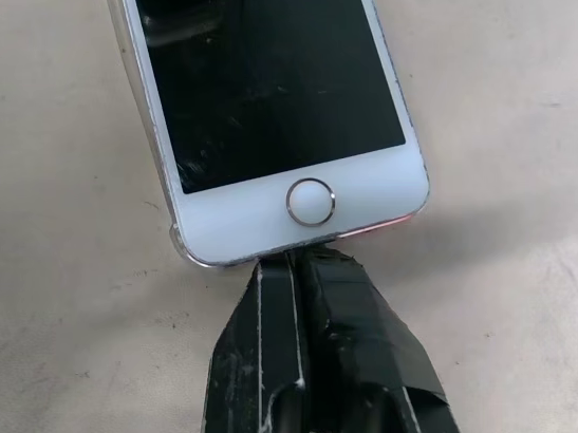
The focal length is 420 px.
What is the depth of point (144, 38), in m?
0.089
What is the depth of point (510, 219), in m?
0.110
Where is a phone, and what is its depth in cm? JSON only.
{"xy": [264, 83], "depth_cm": 9.1}
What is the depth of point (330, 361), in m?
0.063
